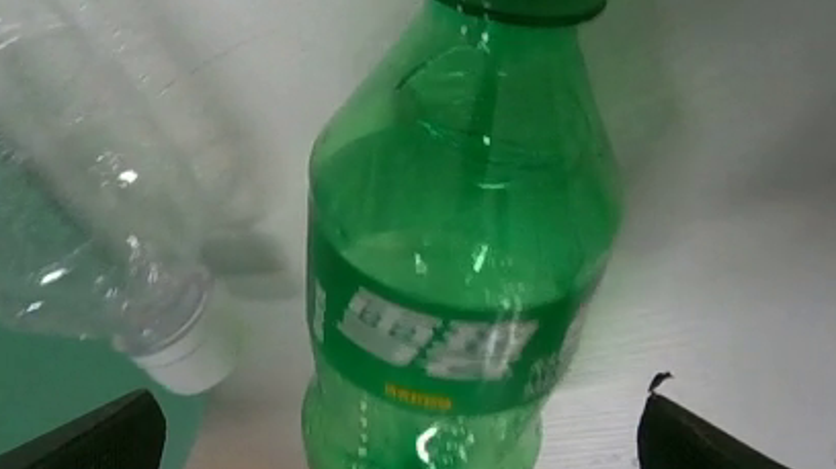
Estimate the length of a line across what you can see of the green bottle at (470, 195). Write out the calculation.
Real size ≈ 5.7 cm
Opposite edges: (310, 190), (617, 200)
Size in pixels = √((617 - 310)² + (200 - 190)²) = 307 px
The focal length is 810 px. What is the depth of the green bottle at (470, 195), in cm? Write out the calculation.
Distance from the camera = focal length × real size / size in pixels = 810 × 5.7 / 307 = 15.0 cm
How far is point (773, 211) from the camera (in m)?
0.171
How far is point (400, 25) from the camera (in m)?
0.159
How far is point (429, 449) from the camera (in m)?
0.172
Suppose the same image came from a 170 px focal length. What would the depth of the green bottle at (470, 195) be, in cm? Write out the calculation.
Distance from the camera = focal length × real size / size in pixels = 170 × 5.7 / 307 = 3.2 cm
